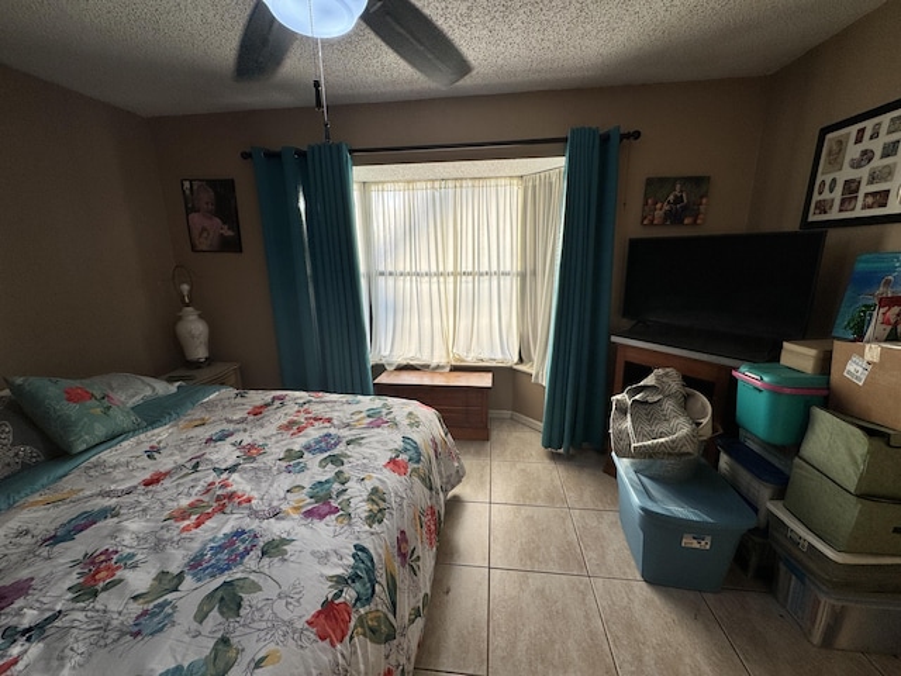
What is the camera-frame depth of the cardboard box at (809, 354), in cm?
139.1
